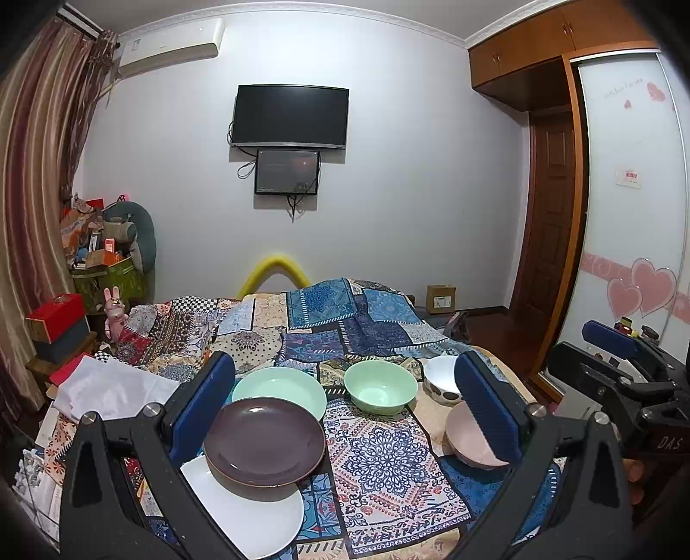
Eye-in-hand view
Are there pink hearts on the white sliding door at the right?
Yes, there are pink hearts on the white door.
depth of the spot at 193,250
156cm.
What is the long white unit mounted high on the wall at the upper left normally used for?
Cooling or heating the room
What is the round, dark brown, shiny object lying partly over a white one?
A plate
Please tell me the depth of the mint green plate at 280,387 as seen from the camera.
50cm.
